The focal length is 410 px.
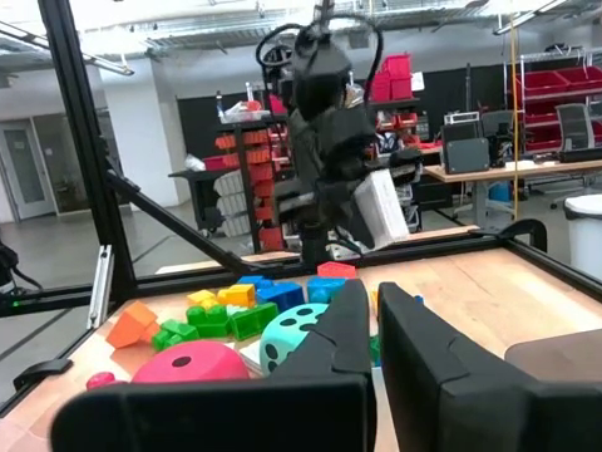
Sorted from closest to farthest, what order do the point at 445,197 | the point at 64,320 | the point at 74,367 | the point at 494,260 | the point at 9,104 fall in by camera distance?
the point at 74,367, the point at 494,260, the point at 64,320, the point at 445,197, the point at 9,104

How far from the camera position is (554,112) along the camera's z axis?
445.9 cm

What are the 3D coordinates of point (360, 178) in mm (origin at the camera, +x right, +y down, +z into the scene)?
(66, -51, 435)

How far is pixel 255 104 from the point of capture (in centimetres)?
272.6

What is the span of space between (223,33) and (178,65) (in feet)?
2.340

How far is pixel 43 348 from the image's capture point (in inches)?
101.24

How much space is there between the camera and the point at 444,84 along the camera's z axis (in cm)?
488.0

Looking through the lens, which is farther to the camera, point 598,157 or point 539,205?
point 539,205

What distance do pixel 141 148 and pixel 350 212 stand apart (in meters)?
5.407

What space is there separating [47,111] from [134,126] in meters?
1.082

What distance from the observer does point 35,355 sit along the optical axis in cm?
249.4

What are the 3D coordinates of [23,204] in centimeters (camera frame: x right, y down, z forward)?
(-353.8, -28.1, 547.7)

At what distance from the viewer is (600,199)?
1.894 m

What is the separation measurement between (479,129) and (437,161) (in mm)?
453

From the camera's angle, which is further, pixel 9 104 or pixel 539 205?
pixel 9 104

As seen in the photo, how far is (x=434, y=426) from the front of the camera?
0.196 feet

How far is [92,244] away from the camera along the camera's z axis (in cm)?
440.2

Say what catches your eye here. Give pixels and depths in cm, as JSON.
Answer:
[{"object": "lifted card box", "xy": [380, 210], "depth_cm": 40.5}]
